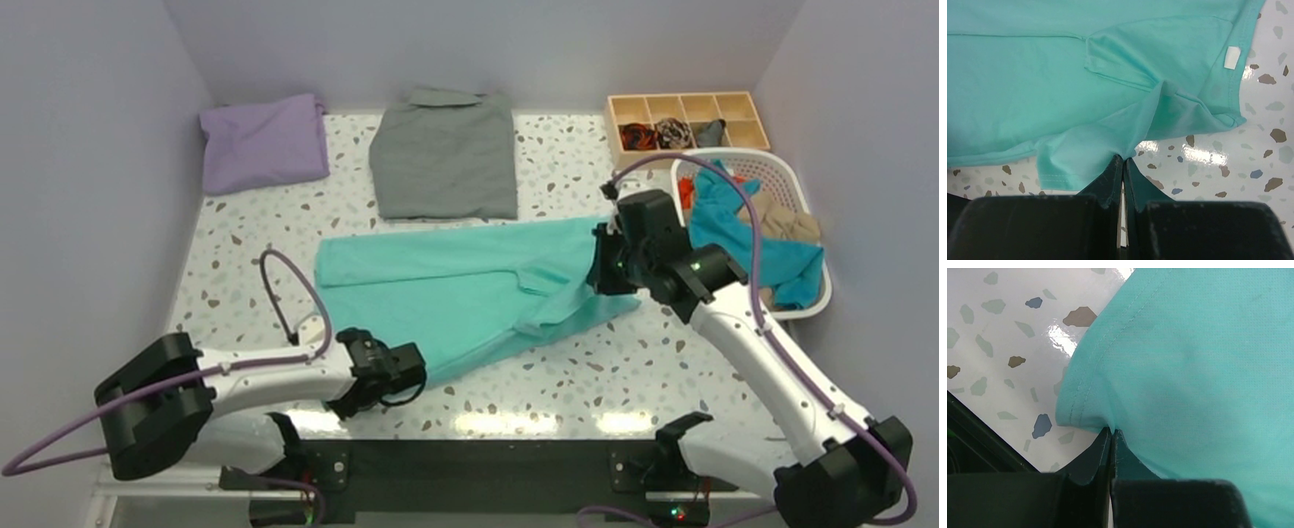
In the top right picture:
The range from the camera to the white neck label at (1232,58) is 0.262 m.
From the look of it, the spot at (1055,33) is 0.298 m from the camera.
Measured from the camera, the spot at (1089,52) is 0.286 m away.
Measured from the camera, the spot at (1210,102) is 0.277 m away.
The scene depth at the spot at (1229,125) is 0.269 m.
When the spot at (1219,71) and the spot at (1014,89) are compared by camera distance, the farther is the spot at (1014,89).
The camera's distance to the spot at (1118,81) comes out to 0.292 m.
